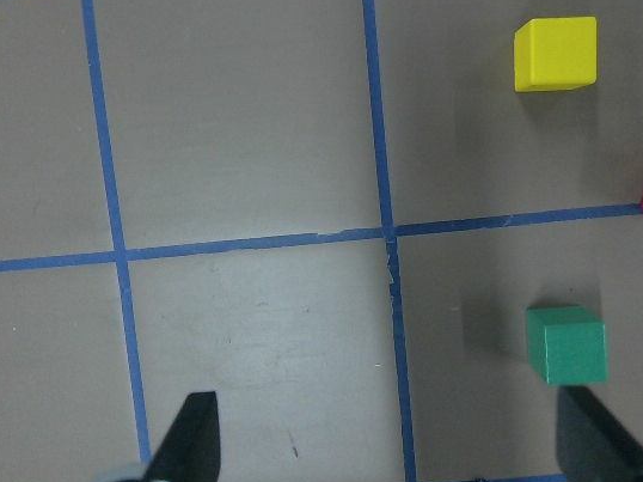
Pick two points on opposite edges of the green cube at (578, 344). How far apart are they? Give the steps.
Actual size ≈ 6.0 cm
Opposite edges: (528, 348), (605, 343)
Apparent size = √((605 − 528)² + (348 − 343)²) = 77 px
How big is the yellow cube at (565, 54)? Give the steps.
Actual size ≈ 6.1 cm
Opposite edges: (514, 54), (595, 54)
Apparent size = 595 − 514 = 81 px
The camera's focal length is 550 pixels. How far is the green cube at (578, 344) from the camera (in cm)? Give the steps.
Depth = focal length × actual size / apparent size = 550 × 6.0 / 77 = 42.9 cm
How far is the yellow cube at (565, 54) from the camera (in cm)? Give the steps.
Depth = focal length × actual size / apparent size = 550 × 6.1 / 81 = 41.4 cm
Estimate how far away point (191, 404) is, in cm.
13.9
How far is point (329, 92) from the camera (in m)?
0.475
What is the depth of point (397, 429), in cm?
50.0
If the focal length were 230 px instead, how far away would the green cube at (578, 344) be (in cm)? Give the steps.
Depth = focal length × actual size / apparent size = 230 × 6.0 / 77 = 17.9 cm
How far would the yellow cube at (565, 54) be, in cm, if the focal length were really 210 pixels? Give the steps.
Depth = focal length × actual size / apparent size = 210 × 6.1 / 81 = 15.8 cm
